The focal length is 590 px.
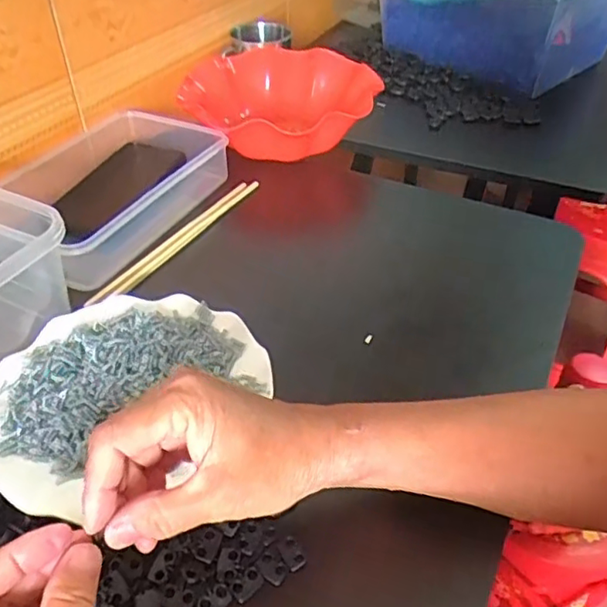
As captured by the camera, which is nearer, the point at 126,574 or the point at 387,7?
the point at 126,574

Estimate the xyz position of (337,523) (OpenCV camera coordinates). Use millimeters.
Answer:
(19, 124, 333)

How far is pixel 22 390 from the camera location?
0.396 metres

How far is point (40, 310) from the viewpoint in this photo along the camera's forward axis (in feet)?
1.573

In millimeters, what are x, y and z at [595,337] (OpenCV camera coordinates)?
(691, 81, 1406)

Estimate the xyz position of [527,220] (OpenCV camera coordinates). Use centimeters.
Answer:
(22.1, -8.2, 58.6)

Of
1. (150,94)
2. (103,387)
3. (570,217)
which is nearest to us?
(103,387)

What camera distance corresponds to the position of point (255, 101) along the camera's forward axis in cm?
77.4

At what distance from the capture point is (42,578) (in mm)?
257

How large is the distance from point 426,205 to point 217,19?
0.446 m

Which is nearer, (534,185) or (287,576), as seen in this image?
(287,576)

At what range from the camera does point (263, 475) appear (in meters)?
0.276

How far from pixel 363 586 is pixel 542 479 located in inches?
4.44

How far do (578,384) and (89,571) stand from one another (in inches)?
22.61

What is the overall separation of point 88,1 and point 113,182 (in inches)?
7.88

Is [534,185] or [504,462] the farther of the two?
[534,185]

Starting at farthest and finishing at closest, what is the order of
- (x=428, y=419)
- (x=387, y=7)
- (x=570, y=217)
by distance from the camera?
1. (x=570, y=217)
2. (x=387, y=7)
3. (x=428, y=419)

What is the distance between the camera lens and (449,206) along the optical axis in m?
0.596

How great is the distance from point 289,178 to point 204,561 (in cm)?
43.8

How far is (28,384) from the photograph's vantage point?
39.9cm

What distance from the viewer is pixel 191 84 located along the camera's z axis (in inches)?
27.66

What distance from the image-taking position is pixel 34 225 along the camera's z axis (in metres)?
0.479

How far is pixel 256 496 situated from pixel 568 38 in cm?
75.9
